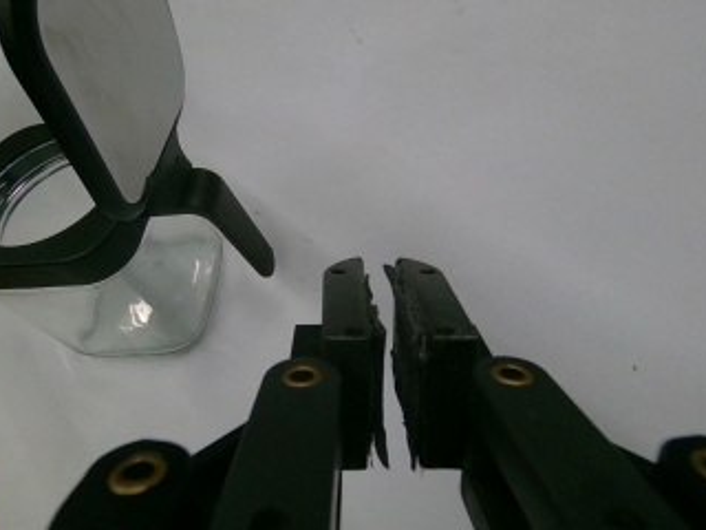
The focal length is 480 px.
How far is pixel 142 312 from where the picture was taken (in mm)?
220

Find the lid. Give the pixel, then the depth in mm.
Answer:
(109, 89), 122 mm

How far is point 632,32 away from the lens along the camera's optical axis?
0.965 feet

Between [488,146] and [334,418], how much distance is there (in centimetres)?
22.8

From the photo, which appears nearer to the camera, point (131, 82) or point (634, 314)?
point (131, 82)

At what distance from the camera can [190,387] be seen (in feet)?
0.688

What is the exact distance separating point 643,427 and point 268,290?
16.3 centimetres

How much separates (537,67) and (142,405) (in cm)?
28.3

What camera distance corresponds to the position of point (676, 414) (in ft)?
0.583

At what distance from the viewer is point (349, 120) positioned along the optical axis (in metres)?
0.287

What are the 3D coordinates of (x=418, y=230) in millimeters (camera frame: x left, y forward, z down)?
(-32, 238, -17)

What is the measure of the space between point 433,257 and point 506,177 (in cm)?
6.1

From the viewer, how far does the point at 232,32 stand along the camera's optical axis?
0.361 m

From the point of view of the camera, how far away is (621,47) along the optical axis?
28.8 centimetres

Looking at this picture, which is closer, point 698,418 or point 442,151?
point 698,418

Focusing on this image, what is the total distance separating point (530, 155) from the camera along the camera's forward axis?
0.828 ft

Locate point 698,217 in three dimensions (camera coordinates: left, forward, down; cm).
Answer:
(-15.6, 22.0, -2.2)

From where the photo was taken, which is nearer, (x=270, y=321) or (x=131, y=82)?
(x=131, y=82)
